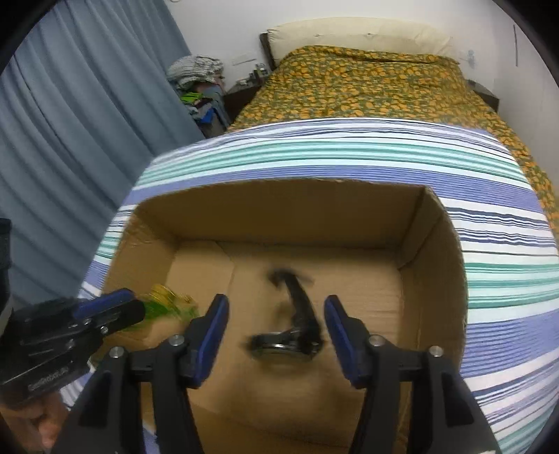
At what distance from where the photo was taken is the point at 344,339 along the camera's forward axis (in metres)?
0.074

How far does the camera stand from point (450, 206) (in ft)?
0.625

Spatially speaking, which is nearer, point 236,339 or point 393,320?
point 393,320

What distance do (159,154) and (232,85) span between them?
1195 millimetres

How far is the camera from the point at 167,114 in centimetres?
128.1

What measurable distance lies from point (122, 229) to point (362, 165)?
1.521ft

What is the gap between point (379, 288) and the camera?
0.174 meters

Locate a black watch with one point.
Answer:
(290, 339)

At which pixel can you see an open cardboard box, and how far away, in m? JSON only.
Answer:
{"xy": [433, 251], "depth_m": 0.115}

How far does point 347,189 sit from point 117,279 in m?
0.244

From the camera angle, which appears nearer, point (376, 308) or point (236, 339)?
point (376, 308)

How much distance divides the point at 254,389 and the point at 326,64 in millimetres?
1809

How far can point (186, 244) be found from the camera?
265mm

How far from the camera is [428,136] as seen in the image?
0.258 meters

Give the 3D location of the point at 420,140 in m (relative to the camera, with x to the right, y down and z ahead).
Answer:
(0.233, -0.161, 0.257)

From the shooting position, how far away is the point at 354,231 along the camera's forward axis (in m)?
0.174

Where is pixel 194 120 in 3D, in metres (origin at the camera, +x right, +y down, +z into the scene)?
(-0.699, -1.049, 1.554)

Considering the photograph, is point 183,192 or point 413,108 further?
point 413,108

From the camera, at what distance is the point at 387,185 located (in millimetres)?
124
